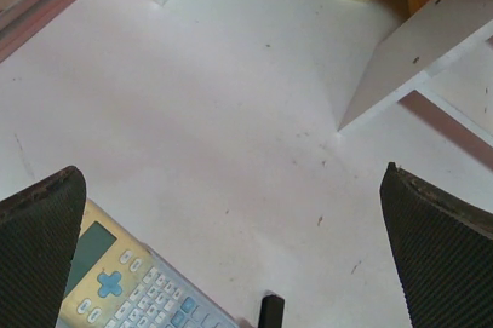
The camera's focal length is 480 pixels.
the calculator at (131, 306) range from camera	14.1 inches
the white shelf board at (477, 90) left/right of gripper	right
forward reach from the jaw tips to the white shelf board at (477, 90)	8.9 inches
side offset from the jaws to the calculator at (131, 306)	3.1 inches to the left
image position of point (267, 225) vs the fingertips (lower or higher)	lower
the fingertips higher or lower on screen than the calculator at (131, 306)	higher
